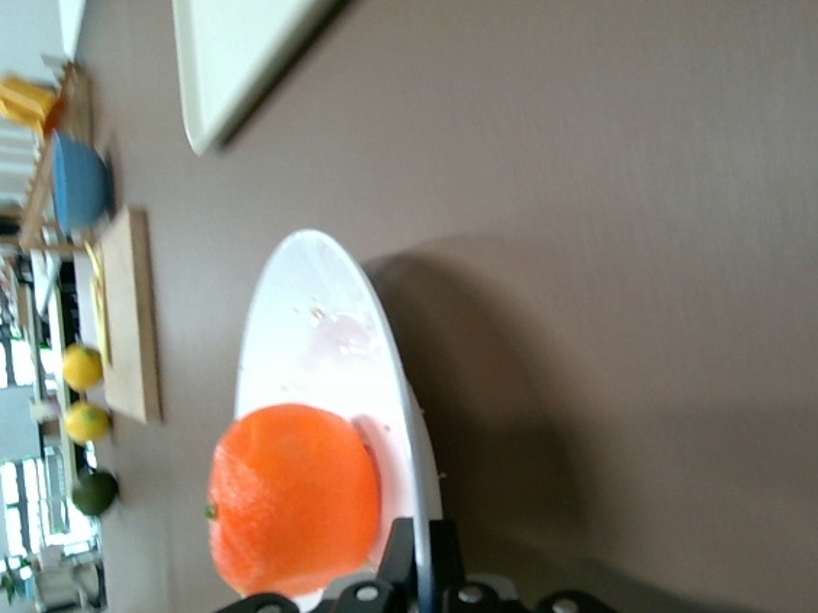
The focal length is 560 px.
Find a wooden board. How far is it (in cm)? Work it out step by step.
Location: (131, 370)
Edges: (118, 214), (132, 416)
Size in the image = sqrt((132 - 118)^2 + (416 - 214)^2) = 202 px
Real size ≈ 25.0 cm
Distance from the camera = focal length * real size / size in the image = 560 * 25.0 / 202 = 69.3 cm
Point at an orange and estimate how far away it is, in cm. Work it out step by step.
Location: (295, 489)
Edges: (209, 500), (379, 500)
Size in the image = 379 - 209 = 170 px
Real size ≈ 5.9 cm
Distance from the camera = focal length * real size / size in the image = 560 * 5.9 / 170 = 19.4 cm
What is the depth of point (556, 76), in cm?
15.9
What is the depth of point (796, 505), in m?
0.12
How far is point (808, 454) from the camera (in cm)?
11.5
